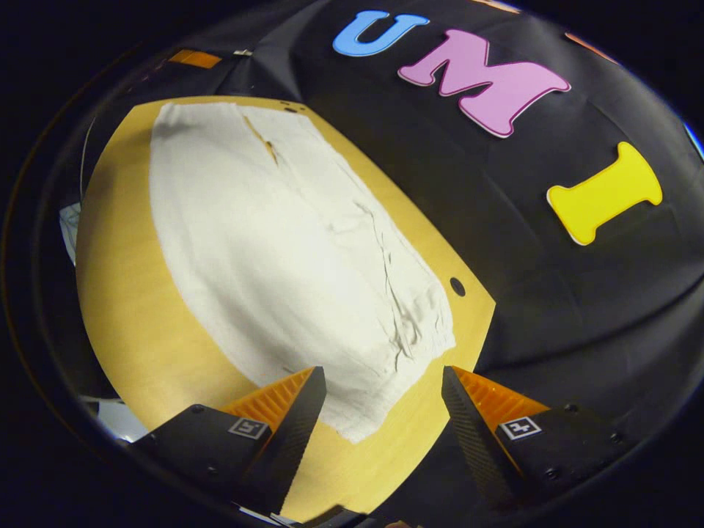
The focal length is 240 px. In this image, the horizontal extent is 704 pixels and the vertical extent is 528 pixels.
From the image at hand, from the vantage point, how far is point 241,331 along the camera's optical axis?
0.201m

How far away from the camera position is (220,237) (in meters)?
0.246

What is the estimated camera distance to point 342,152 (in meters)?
0.600

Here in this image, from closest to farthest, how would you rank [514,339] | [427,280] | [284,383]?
1. [284,383]
2. [427,280]
3. [514,339]

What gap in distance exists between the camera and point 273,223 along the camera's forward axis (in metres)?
0.304

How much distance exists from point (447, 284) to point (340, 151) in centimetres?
49.7

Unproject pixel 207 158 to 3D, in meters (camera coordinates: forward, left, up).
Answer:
(0.309, 0.255, 0.202)

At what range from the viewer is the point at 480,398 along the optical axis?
8.5 cm

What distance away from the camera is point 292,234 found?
0.313 meters

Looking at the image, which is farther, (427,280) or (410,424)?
(427,280)

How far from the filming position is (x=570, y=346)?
0.375 metres

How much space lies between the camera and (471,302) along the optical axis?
496 mm

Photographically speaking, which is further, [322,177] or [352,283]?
[322,177]

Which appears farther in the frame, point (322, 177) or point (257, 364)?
point (322, 177)

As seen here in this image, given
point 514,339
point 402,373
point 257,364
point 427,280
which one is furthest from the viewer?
point 514,339

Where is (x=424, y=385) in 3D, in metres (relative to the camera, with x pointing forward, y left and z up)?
(0.272, -0.095, -0.190)

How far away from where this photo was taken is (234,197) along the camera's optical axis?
0.957 feet

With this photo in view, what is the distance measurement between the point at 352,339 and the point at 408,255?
0.796ft

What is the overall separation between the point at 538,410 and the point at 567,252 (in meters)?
0.515

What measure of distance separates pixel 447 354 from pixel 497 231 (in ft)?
1.196

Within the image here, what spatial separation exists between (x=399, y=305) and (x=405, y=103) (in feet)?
1.921

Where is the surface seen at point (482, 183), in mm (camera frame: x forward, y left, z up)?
(460, -298, 219)

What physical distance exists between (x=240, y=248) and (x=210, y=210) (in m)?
0.077
